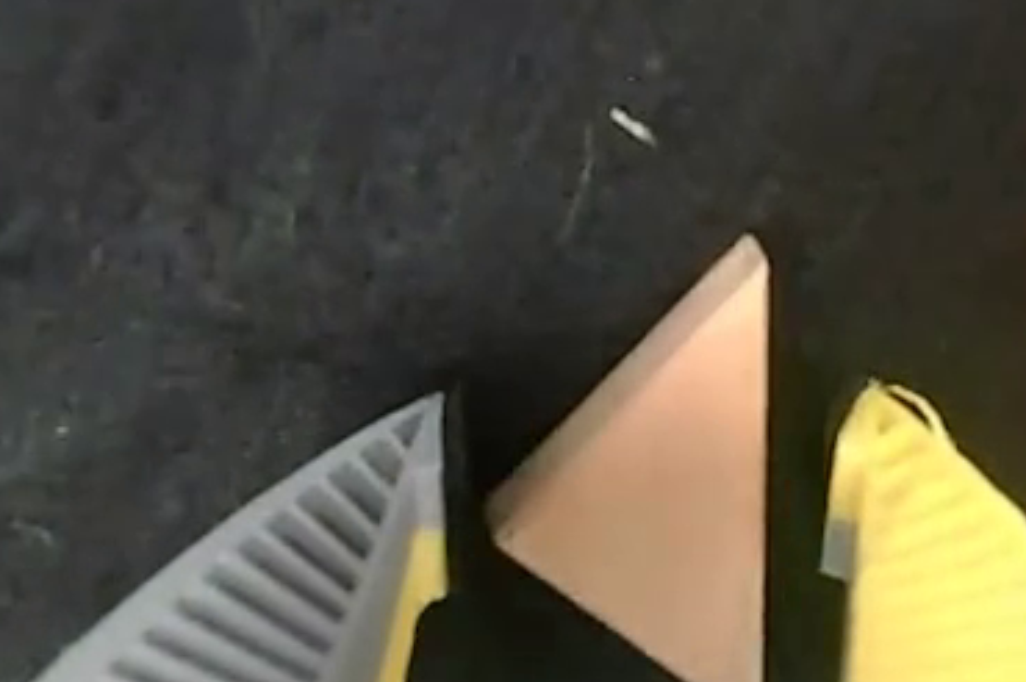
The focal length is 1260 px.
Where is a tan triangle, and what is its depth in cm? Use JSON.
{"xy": [650, 492], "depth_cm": 11.5}
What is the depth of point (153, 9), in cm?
10.3
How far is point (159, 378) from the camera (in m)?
0.112
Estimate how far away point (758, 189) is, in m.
0.111
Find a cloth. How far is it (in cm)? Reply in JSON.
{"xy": [170, 12], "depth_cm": 10.3}
